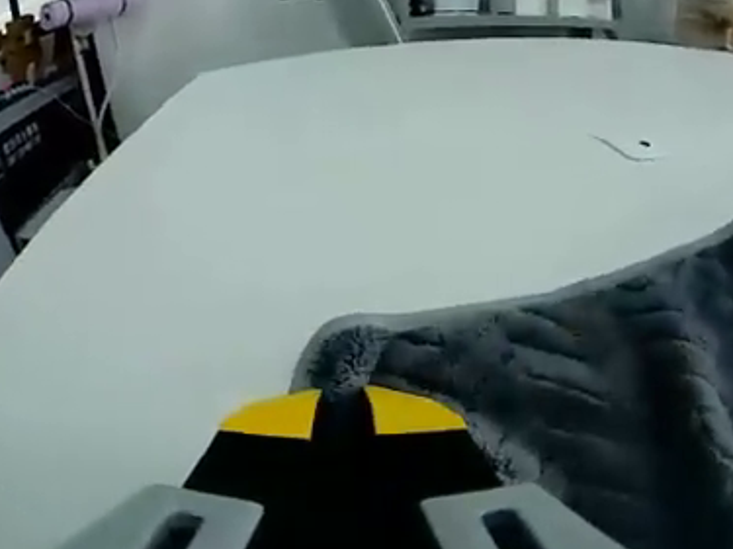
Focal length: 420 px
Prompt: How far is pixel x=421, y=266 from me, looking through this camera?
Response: Pixel x=421, y=266 sits about 18.9 centimetres away.

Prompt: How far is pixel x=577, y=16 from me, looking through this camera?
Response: Pixel x=577, y=16 sits about 181.3 centimetres away.

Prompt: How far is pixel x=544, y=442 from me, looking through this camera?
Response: Pixel x=544, y=442 sits about 10.5 centimetres away.

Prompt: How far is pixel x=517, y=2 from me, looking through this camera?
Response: Pixel x=517, y=2 sits about 183.7 centimetres away.

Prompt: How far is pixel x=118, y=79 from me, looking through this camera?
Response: Pixel x=118, y=79 sits about 200.5 centimetres away.

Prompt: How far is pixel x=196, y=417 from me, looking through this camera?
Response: Pixel x=196, y=417 sits about 13.3 centimetres away.

